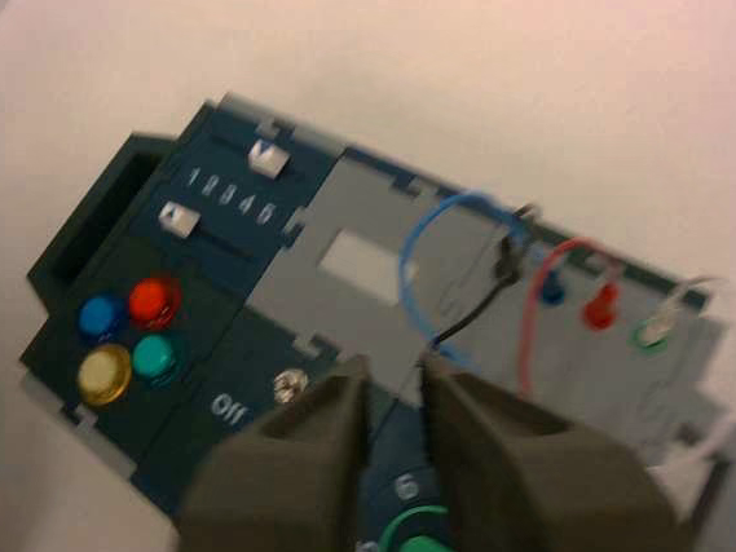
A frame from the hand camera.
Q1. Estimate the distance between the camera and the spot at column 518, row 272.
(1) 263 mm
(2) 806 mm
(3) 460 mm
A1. 1

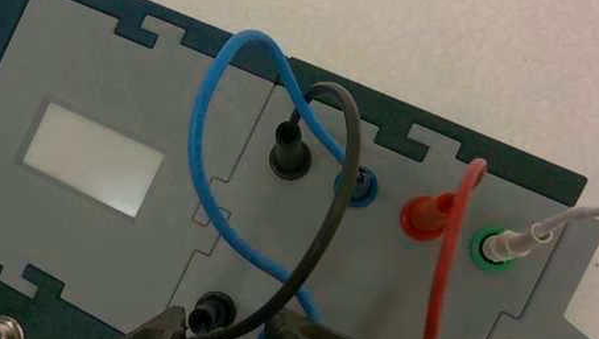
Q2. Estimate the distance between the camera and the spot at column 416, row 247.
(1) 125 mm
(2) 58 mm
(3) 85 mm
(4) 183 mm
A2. 4

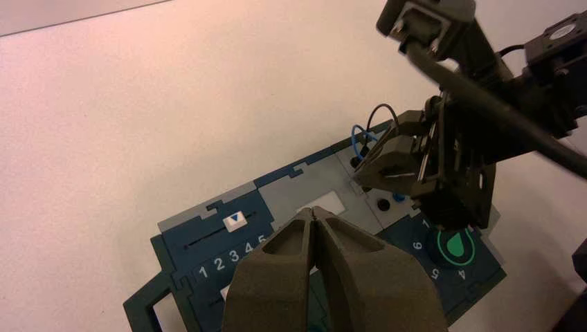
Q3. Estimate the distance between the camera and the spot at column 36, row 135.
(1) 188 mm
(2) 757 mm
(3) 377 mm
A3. 3

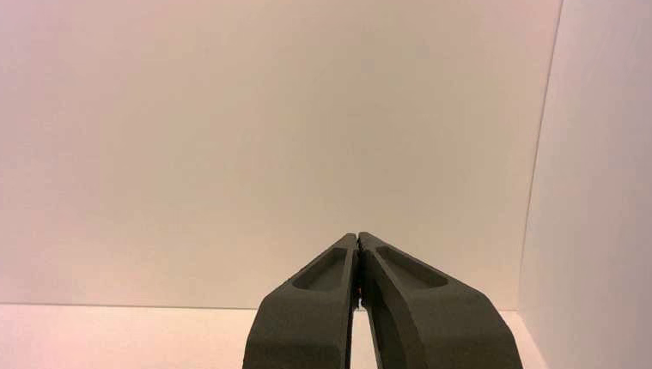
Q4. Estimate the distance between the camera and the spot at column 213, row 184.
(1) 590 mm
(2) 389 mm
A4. 1

